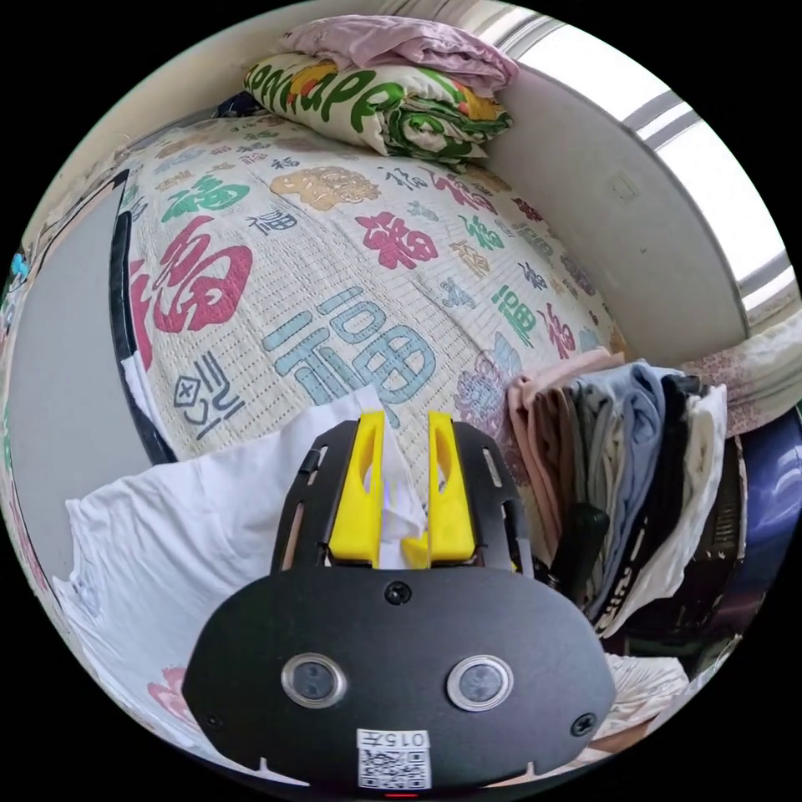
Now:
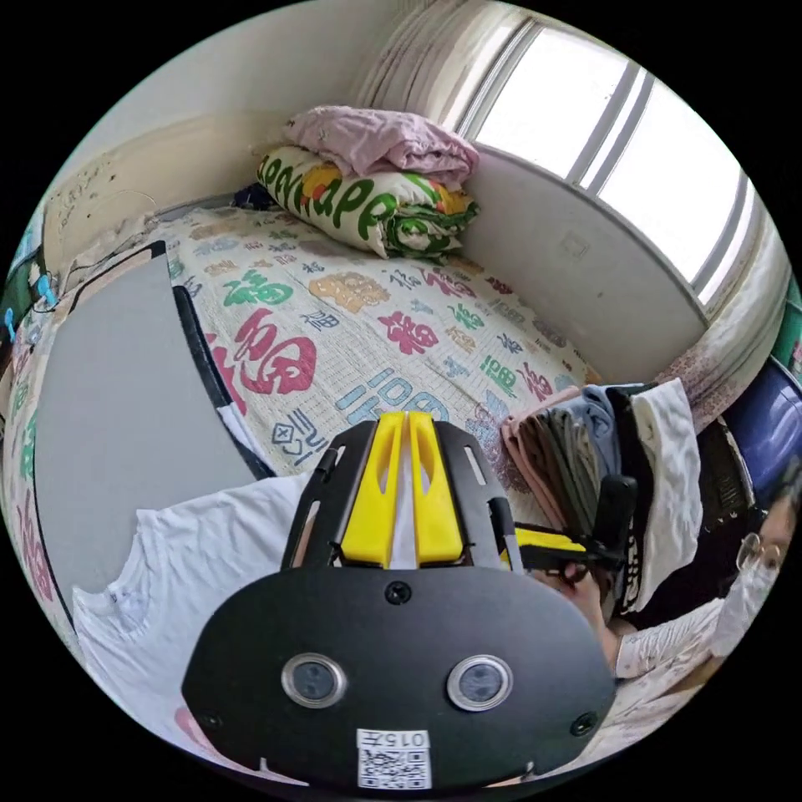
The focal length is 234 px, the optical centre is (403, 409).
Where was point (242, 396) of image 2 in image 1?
[151, 340]
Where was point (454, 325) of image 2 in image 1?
[463, 239]
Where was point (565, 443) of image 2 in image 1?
[593, 437]
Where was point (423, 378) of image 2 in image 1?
[406, 305]
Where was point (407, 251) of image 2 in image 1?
[415, 150]
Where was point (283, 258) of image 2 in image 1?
[251, 157]
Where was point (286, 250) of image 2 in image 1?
[257, 149]
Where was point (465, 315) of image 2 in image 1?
[481, 230]
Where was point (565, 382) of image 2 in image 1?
[591, 338]
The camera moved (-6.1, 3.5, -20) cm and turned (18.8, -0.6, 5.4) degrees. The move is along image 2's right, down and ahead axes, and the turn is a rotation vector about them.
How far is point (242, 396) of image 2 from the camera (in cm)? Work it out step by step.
Same point in image 1: (151, 340)
Lens distortion: too large to triangulate
Depth ~ 46.0 cm
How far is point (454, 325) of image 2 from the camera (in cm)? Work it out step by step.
Same point in image 1: (463, 239)
Lens distortion: too large to triangulate
Depth ~ 92.6 cm
